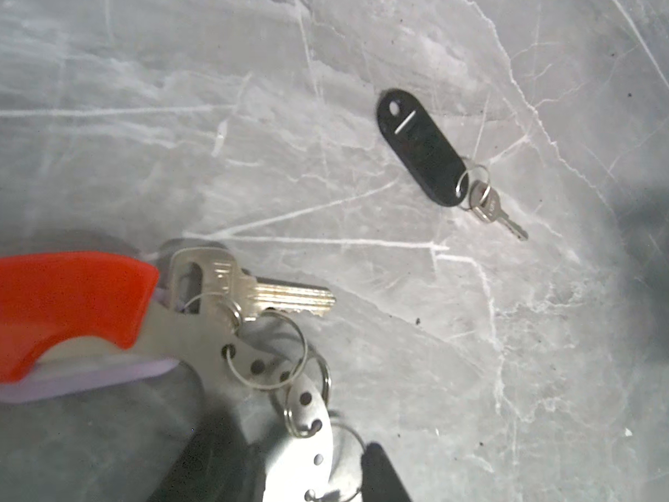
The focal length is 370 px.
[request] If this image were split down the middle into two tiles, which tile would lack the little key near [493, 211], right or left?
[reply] left
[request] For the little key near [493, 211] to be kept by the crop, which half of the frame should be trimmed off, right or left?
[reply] left
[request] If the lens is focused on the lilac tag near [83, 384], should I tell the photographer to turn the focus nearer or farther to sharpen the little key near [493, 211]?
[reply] farther
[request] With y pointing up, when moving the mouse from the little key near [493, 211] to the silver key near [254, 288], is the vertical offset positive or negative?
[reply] negative
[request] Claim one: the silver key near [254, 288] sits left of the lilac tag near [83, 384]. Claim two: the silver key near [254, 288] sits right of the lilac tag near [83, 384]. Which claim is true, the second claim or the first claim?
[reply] the second claim
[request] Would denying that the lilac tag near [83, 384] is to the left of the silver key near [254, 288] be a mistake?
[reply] yes
